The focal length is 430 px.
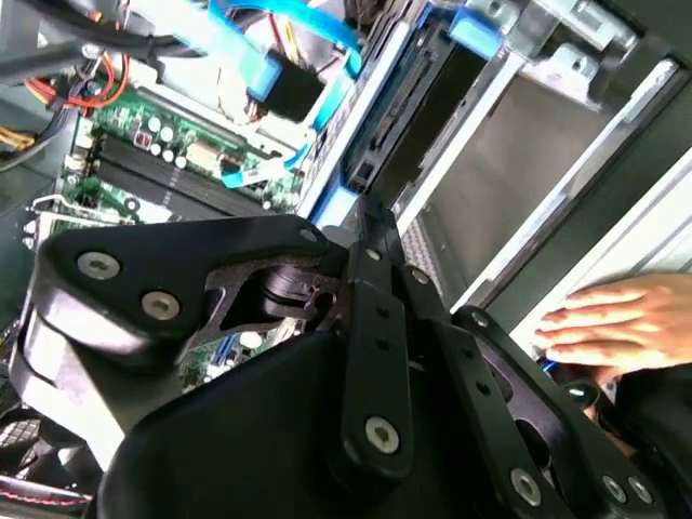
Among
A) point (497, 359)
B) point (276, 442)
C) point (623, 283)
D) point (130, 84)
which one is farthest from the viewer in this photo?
point (623, 283)

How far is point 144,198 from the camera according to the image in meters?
0.31

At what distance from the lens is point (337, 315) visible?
98 millimetres

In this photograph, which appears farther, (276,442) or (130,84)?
(130,84)

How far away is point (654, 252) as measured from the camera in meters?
0.37

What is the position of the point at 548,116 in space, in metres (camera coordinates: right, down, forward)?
(0.104, -0.072, 0.216)

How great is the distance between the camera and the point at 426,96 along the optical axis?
0.504 feet

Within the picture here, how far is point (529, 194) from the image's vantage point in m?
0.21

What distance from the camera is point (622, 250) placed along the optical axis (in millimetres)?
370

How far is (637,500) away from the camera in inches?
3.17

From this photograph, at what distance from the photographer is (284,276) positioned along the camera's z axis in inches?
4.36

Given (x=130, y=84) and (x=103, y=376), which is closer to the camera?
(x=103, y=376)

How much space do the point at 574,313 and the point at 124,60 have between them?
410 millimetres

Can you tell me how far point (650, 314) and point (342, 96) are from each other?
32.6cm

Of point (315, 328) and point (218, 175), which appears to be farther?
point (218, 175)

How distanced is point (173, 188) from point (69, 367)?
0.853ft

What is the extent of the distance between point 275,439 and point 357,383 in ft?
0.05

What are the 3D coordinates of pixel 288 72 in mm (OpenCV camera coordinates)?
(-13, -42, 97)

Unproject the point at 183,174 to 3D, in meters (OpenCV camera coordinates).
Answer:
(-0.114, -0.059, 0.302)

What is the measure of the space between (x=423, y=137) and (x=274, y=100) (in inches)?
3.08

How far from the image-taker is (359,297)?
9.4cm

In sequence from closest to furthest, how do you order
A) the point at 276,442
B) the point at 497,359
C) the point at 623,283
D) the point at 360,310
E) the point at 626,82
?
the point at 276,442, the point at 360,310, the point at 497,359, the point at 626,82, the point at 623,283

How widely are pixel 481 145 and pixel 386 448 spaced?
0.847 feet
